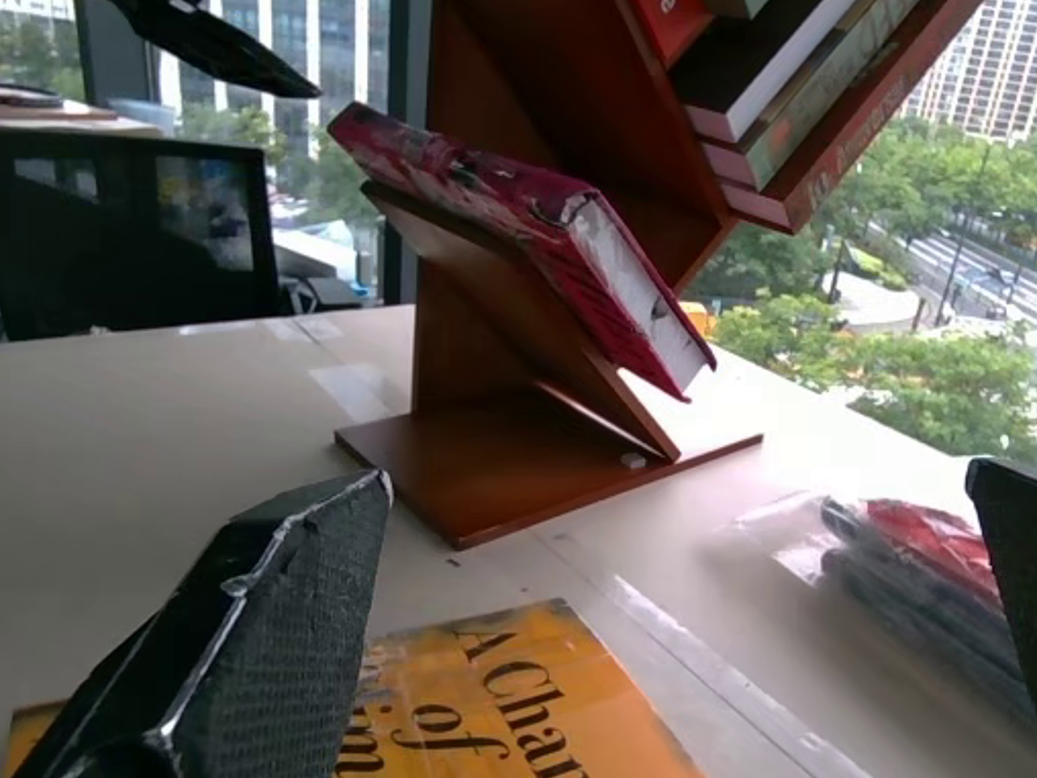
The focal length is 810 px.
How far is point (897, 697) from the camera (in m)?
0.36
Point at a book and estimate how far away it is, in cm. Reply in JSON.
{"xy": [523, 217], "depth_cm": 34.6}
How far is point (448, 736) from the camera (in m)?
0.28
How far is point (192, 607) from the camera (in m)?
0.06
